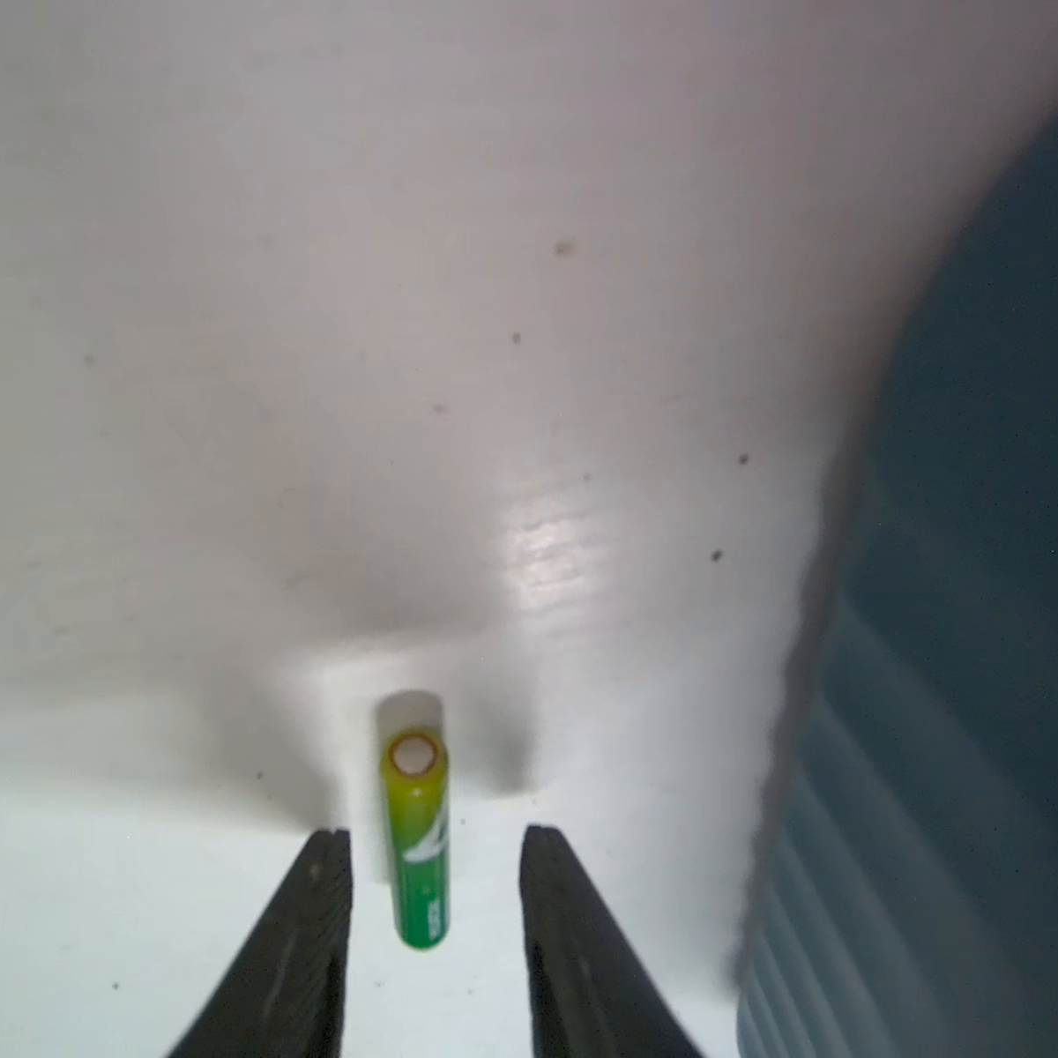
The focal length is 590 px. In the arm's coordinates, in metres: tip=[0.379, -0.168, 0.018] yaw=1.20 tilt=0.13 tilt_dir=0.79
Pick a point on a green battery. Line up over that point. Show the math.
Green battery: at (412, 762)
Spot straight below the gripper: (444, 857)
Error right in the picture ≈ -0.004 m
Error up in the picture ≈ 0.019 m
Picture right, in the arm's axes = (cos(yaw), sin(yaw)) = (cos(1.20), sin(1.20)) = (0.362, 0.932)
Picture up, in the arm's axes = (-sin(yaw), cos(yaw)) = (-0.932, 0.362)
Move = error right × picture right + error up × picture up = -0.004 × (0.362, 0.932) + 0.019 × (-0.932, 0.362) = (-0.019, 0.003) m
Target = tip + move = (0.379, -0.168) + (-0.019, 0.003) = (0.360, -0.165) m
Length of the move = √((-0.019)² + 0.003²) = 0.019 m
Lined up before the move (within 0.02 m)? 0.019 < 0.02, so yes
